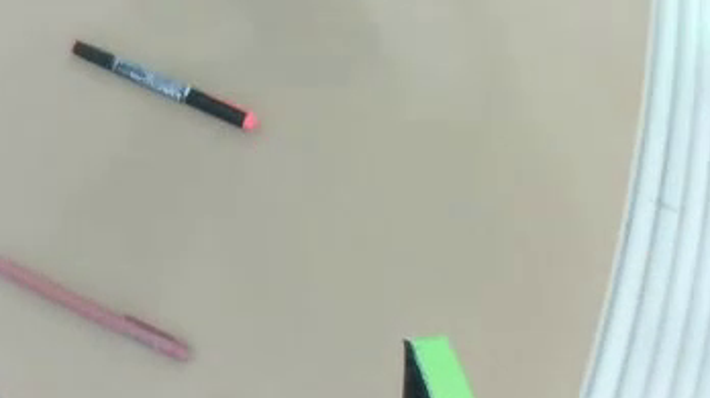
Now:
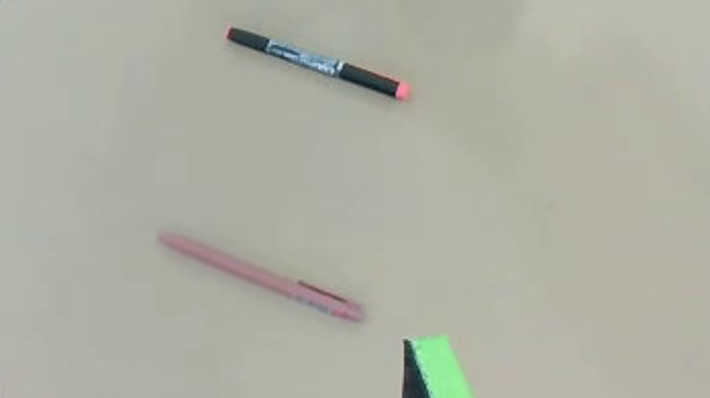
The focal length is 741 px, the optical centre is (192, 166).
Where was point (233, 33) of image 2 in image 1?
[78, 47]
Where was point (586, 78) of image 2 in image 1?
[447, 121]
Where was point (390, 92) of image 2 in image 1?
[237, 123]
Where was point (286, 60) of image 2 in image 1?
[132, 80]
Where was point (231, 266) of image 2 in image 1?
[56, 294]
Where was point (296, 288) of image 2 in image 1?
[123, 322]
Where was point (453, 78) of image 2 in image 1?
[306, 112]
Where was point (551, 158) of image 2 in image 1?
[403, 202]
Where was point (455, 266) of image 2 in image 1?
[292, 309]
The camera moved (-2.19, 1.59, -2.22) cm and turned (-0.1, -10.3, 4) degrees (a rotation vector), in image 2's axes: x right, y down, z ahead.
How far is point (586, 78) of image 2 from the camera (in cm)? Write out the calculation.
Match in image 1: (447, 121)
Lens distortion: too large to triangulate
Depth ≈ 47.0 cm
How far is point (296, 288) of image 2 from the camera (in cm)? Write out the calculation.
Match in image 1: (123, 322)
Lens distortion: small
Without the rotation = (123, 322) rotated by (0.1, 10.3, -4) degrees = (267, 321)
Disparity in y = 321 - 288 = 33 px
Pixels from centre = 321 - 166 = 155 px
Depth = (focal length · move down - pixels from centre · move ahead) / disparity = (741 · 1.59 - 155 · (-2.22)) / 33 = (1178.19 - (-344.1)) / 33 = 1522.29 / 33 = 46.1 cm
